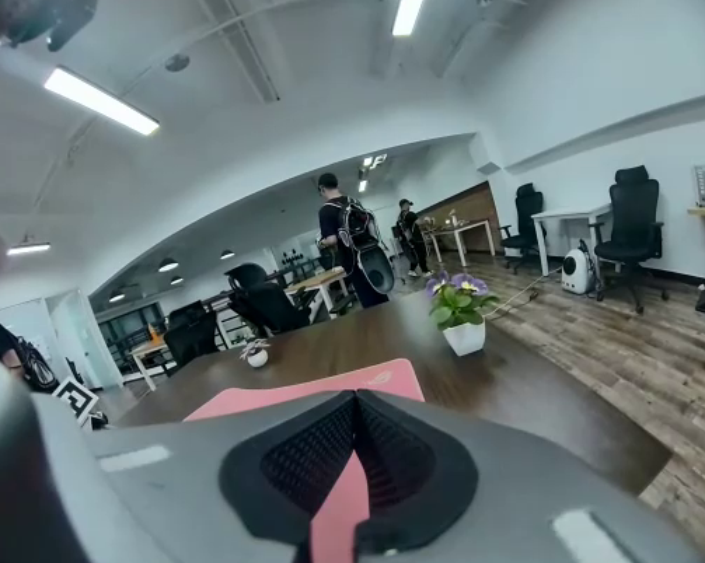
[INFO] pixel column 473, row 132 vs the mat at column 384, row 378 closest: The mat at column 384, row 378.
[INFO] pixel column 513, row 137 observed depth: 201.5 cm.
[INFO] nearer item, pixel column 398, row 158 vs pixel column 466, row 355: Pixel column 466, row 355.
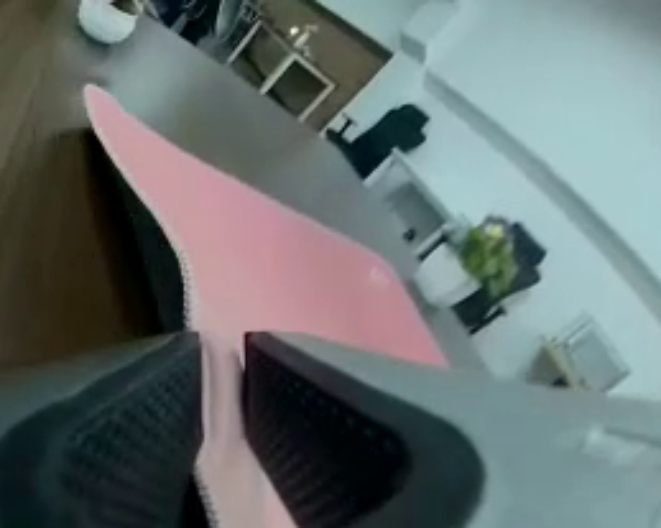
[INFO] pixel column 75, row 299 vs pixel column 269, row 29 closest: Pixel column 75, row 299.
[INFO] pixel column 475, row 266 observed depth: 55.1 cm.
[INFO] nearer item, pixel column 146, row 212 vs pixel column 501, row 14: Pixel column 146, row 212.
